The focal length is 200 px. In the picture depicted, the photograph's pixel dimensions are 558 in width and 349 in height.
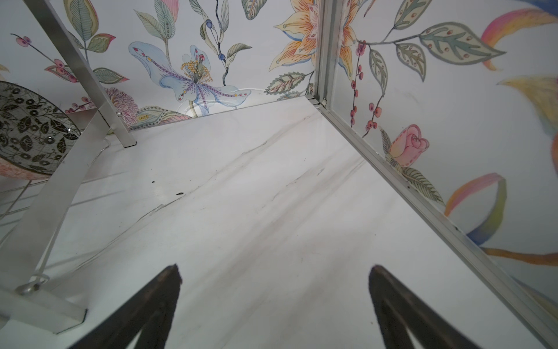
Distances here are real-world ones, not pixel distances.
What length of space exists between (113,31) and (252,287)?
456 mm

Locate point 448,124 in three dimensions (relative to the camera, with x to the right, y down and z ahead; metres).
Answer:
(0.214, -0.045, 0.235)

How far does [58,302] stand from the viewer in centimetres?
14.9

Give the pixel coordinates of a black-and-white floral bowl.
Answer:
(30,133)

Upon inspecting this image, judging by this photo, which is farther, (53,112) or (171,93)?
(171,93)

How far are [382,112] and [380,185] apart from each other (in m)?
0.149

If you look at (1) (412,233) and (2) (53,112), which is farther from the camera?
(2) (53,112)

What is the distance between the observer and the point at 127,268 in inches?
7.70

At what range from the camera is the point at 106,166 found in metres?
0.317

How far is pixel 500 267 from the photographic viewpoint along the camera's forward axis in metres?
0.212

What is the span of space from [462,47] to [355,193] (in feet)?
0.597

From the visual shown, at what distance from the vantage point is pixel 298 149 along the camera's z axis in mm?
312

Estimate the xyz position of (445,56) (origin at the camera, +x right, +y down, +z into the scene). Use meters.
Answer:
(0.200, -0.117, 0.223)

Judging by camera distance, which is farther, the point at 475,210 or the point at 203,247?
the point at 475,210

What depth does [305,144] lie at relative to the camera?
319 mm

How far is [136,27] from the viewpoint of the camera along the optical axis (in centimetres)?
35.3

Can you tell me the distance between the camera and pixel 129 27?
1.150 ft

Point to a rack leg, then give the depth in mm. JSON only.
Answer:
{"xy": [85, 76], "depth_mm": 275}

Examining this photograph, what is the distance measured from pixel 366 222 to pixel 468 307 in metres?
0.091
